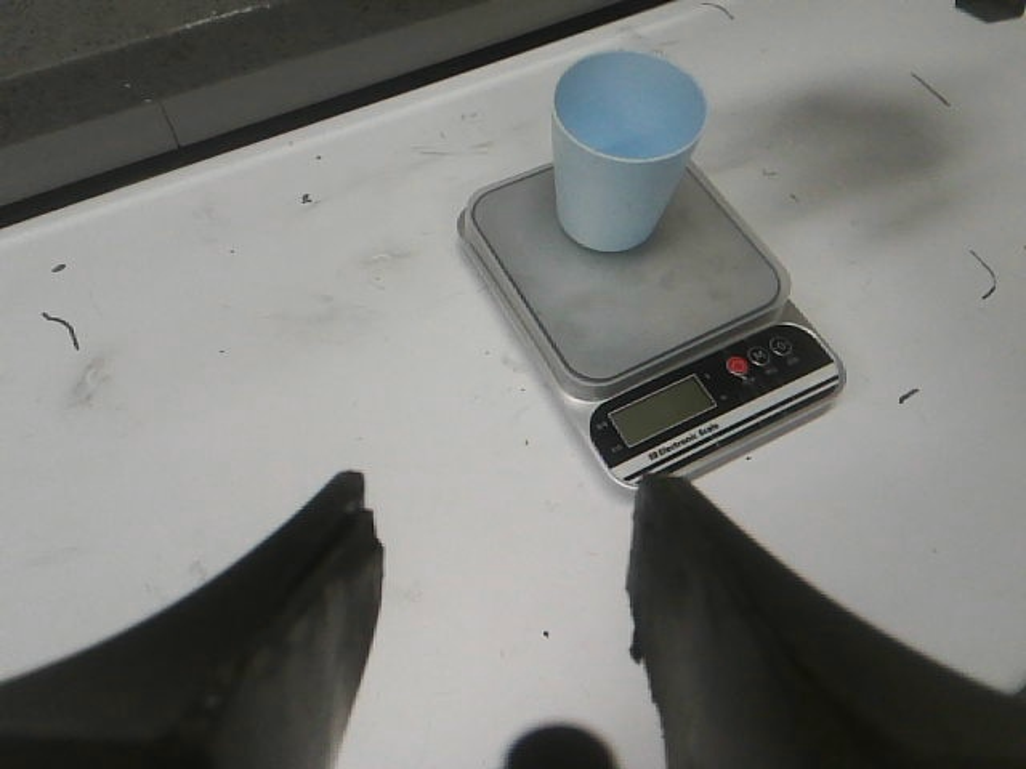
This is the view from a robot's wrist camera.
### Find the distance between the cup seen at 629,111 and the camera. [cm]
42 centimeters, roughly.

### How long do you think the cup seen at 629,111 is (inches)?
Approximately 4 inches.

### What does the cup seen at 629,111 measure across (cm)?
Around 7 centimeters, I'd say.

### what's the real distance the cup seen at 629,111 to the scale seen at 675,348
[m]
My estimate is 0.13 meters.

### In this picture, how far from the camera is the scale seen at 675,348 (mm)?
Somewhere near 407 millimeters.

